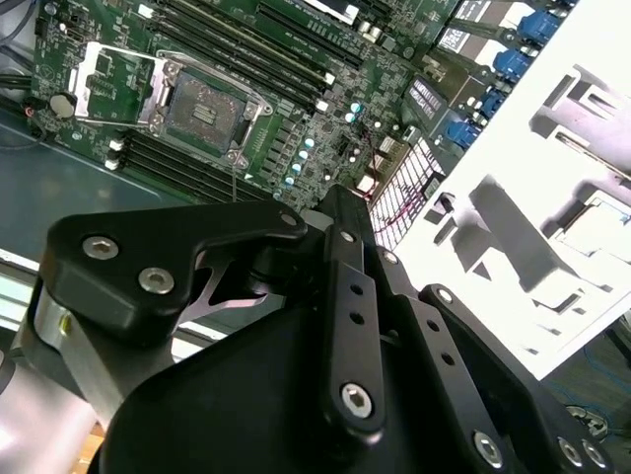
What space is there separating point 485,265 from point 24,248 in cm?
41.0

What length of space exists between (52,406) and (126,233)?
426 mm

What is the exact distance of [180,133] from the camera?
34.8 cm

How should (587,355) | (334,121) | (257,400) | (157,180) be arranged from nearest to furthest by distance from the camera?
(257,400) < (334,121) < (157,180) < (587,355)

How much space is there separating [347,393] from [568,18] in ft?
0.60

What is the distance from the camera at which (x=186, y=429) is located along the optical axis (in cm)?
5.6

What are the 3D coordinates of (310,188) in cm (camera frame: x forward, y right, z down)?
(37.4, -0.4, -4.4)

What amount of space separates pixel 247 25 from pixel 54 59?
167 mm

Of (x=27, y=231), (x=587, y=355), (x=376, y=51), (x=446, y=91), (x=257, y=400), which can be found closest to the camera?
(x=257, y=400)

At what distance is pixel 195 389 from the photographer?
6.2cm

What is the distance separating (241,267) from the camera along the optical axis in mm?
109

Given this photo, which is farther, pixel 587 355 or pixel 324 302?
pixel 587 355

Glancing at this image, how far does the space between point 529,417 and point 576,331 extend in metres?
0.49

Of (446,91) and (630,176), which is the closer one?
(446,91)

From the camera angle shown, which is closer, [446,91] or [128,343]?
[128,343]

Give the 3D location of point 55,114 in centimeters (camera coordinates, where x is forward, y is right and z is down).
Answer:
(34.5, -23.1, -10.7)

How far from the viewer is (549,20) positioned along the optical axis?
186mm

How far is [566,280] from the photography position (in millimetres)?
264

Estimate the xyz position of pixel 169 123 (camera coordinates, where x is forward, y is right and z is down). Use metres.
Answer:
(0.342, -0.128, -0.096)

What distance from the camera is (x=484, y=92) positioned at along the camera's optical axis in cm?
21.7

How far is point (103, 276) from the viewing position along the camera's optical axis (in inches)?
2.76

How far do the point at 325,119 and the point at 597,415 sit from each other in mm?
2239

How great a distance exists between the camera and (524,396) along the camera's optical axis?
0.09m
